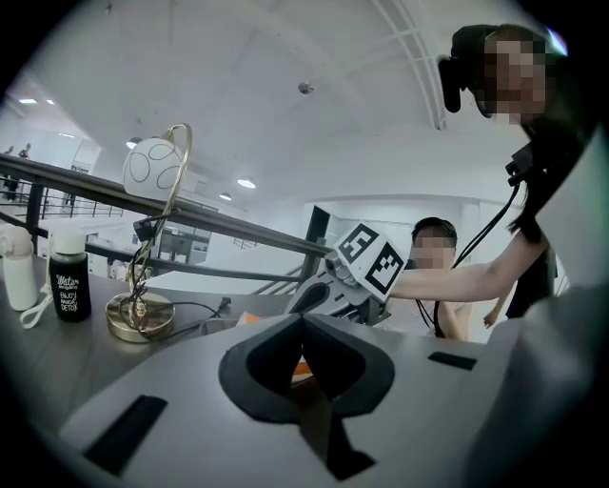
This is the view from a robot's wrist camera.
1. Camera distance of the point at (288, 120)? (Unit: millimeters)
2441 mm
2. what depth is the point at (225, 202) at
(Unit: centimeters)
558.3 cm
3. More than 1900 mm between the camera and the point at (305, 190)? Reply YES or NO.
YES
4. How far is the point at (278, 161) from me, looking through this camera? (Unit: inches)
147.0 in
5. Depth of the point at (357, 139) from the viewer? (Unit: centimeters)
254.5 cm
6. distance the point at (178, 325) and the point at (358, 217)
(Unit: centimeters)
457.9 cm
